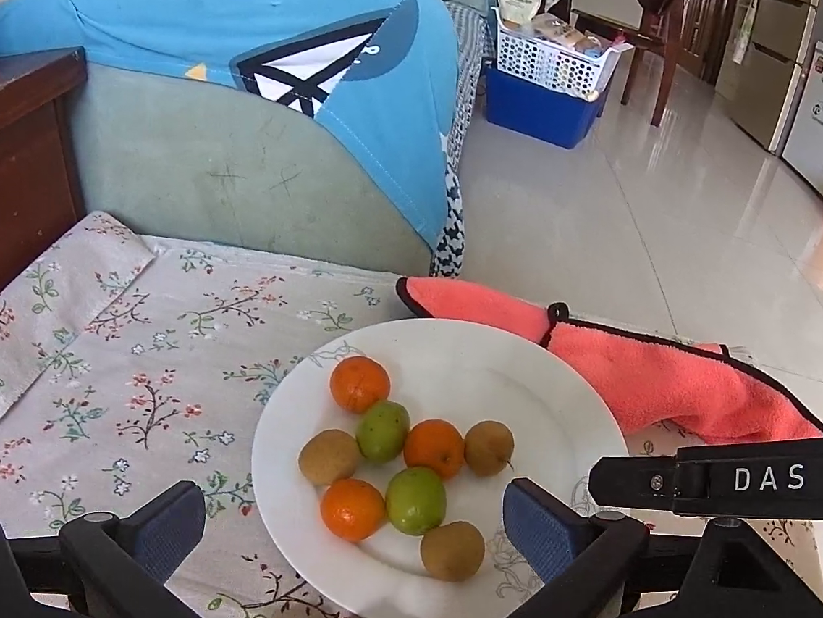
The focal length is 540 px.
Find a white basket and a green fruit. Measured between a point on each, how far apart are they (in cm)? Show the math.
White basket: at (537, 61), depth: about 145.0 cm
Green fruit: at (417, 496), depth: about 24.5 cm
Difference in the image plane: about 113.2 cm
Depth difference = 145.0 - 24.5 = 120.5 cm
Distance = sqrt(difference in the image plane^2 + depth difference^2) = sqrt(113.2^2 + 120.5^2) = 165.3 cm
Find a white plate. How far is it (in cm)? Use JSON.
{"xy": [461, 372], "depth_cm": 33.5}
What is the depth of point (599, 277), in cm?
106.3
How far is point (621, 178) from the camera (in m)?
1.487
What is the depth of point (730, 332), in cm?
96.2
